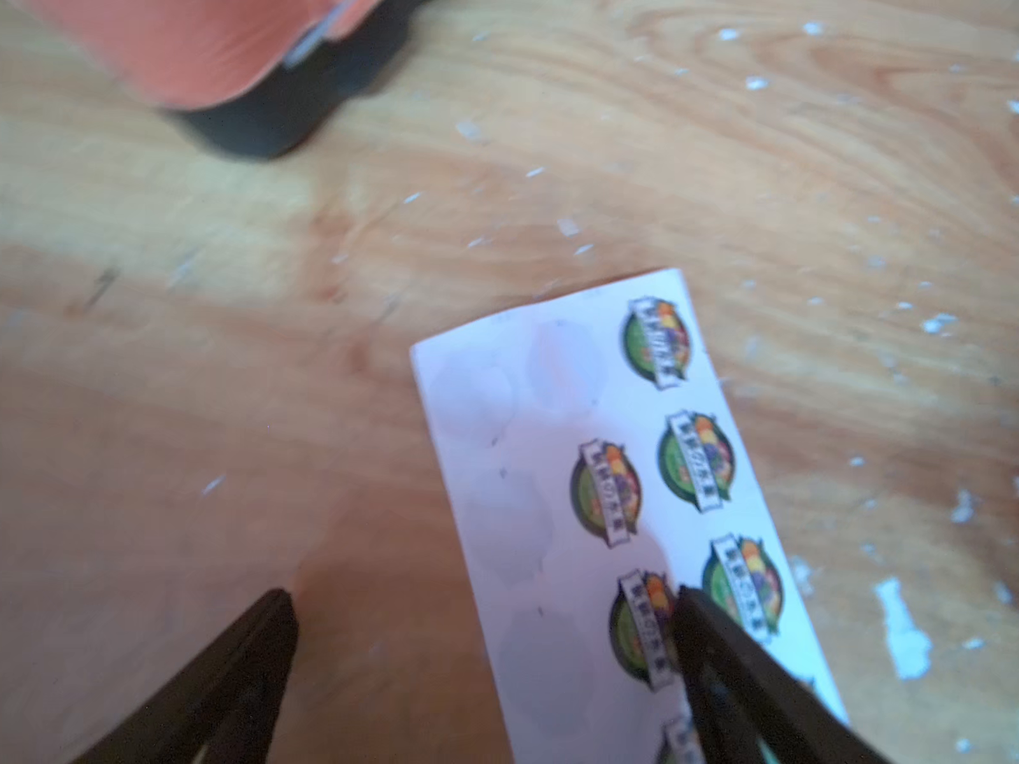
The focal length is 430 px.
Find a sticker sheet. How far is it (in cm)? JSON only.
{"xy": [604, 489], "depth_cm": 10.4}
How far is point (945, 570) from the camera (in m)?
0.102
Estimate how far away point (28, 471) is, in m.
0.104
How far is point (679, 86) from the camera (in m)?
0.129
